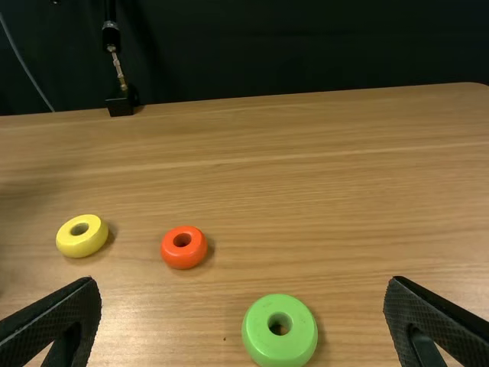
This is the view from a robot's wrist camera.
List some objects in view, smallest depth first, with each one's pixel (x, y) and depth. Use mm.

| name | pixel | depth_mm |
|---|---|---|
| green ring | [295, 349] | 194 |
| red ring | [182, 247] | 271 |
| yellow ring | [82, 235] | 291 |

